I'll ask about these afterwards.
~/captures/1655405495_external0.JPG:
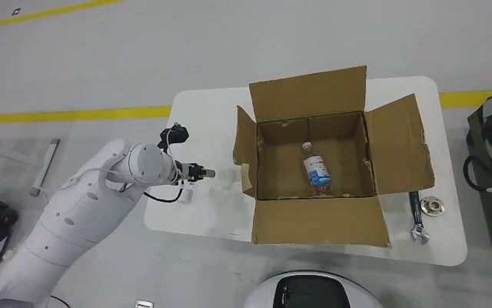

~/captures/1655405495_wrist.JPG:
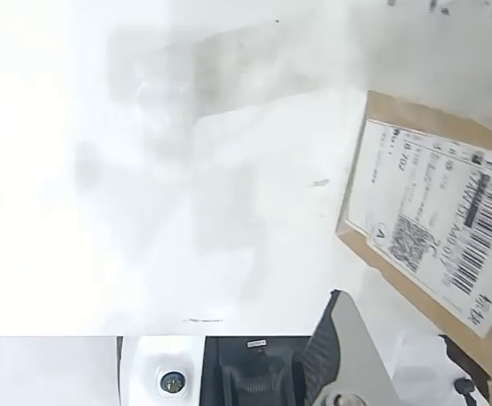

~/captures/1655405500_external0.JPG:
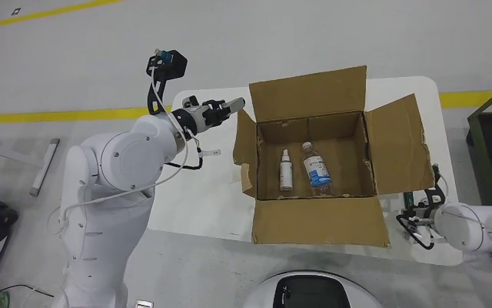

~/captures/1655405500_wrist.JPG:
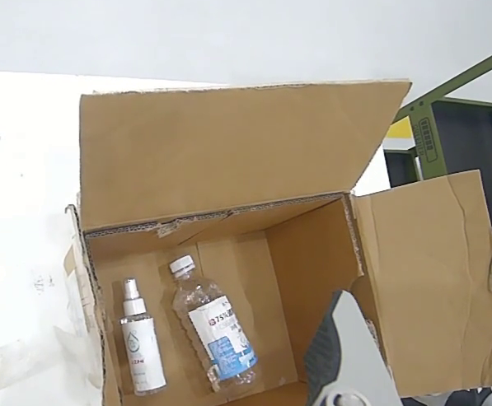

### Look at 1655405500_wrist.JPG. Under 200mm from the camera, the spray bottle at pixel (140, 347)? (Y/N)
N

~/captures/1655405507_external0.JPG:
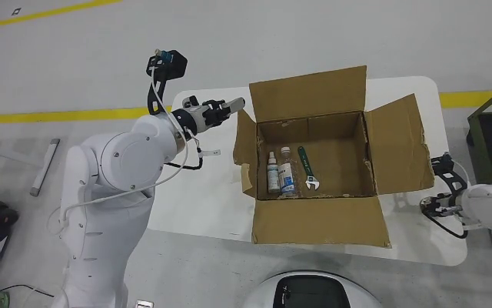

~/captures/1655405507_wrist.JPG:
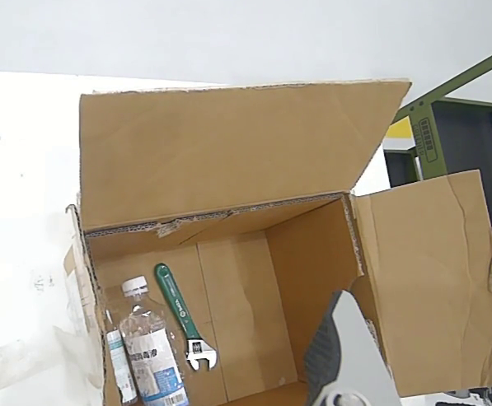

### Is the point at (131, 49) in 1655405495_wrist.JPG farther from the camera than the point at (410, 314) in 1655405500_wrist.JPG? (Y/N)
N

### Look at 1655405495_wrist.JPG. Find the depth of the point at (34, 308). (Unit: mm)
~290mm

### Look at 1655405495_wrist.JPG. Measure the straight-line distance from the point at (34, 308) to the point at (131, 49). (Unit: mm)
~210mm

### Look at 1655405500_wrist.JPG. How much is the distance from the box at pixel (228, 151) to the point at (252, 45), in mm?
~1333mm

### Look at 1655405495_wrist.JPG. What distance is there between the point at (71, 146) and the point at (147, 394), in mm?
~616mm

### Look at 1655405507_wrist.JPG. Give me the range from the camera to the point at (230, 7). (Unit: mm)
~1578mm

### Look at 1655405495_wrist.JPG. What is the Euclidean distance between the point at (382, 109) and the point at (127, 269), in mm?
~207mm

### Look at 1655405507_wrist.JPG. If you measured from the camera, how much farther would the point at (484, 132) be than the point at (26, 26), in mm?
~182mm

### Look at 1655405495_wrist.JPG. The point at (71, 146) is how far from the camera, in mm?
~255mm

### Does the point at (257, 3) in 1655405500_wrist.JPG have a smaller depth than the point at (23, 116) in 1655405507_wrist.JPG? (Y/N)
N

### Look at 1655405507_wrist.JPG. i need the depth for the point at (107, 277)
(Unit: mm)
~470mm

